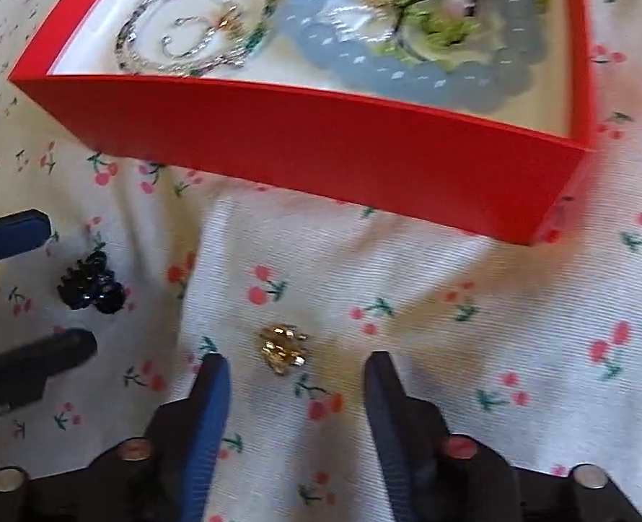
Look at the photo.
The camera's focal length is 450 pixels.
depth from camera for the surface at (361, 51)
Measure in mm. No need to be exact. From the lens, the surface at (361, 51) is about 110 millimeters away.
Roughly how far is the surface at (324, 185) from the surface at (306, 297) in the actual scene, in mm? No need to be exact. In the real scene, the surface at (324, 185) and the surface at (306, 297) are separated by 35 millimeters, point to point.
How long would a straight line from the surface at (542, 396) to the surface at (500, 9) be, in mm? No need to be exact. The straight-line distance between the surface at (542, 396) and the surface at (500, 9) is 107 millimeters.
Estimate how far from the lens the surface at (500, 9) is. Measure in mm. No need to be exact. The surface at (500, 9) sits 102 millimeters from the camera.
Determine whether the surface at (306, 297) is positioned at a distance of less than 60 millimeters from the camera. nope
